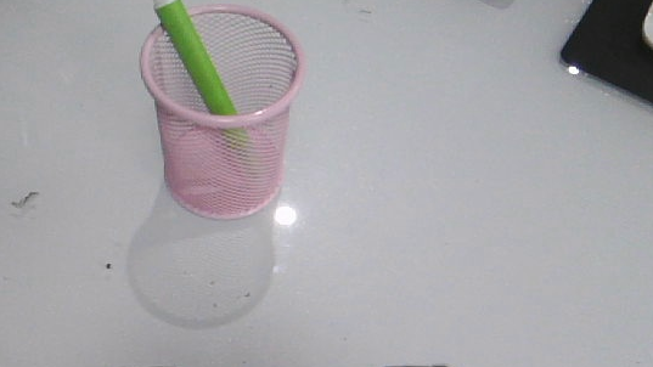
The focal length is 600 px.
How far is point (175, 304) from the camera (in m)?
0.362
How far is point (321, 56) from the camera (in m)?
0.470
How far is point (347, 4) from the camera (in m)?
0.501
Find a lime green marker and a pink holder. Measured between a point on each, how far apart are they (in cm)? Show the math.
Lime green marker: at (174, 16), depth ≈ 32.0 cm
Pink holder: at (223, 159), depth ≈ 33.9 cm
Gap across the image ≈ 7.7 cm
Depth gap = 33.9 − 32.0 = 1.9 cm
Straight-line distance = √(gap across the image² + depth gap²) = √(7.7² + 1.9²) = 7.9 cm
